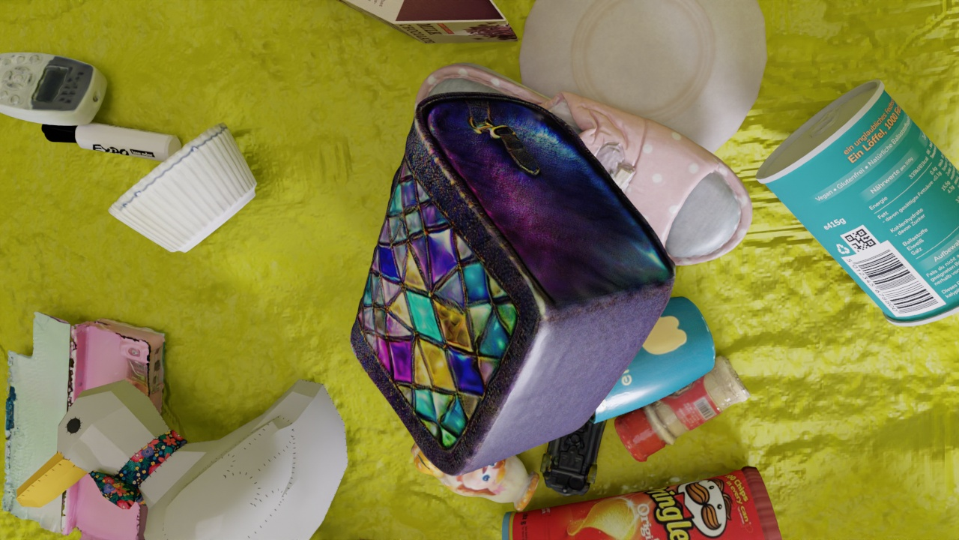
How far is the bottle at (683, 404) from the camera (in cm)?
56.7
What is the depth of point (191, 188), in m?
0.537
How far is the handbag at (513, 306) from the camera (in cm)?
48.3
